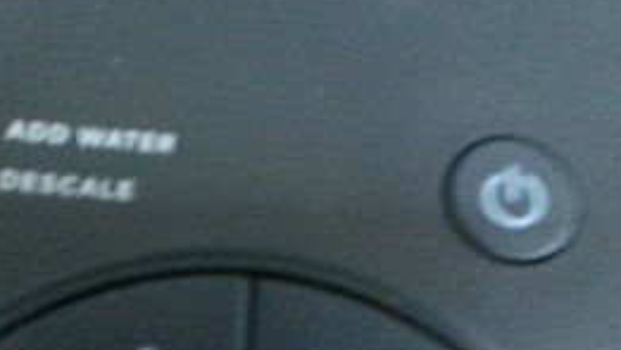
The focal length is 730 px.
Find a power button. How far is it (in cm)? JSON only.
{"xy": [515, 198], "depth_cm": 6.7}
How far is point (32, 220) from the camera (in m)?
0.063
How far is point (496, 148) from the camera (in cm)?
6.8
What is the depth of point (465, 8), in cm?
7.2
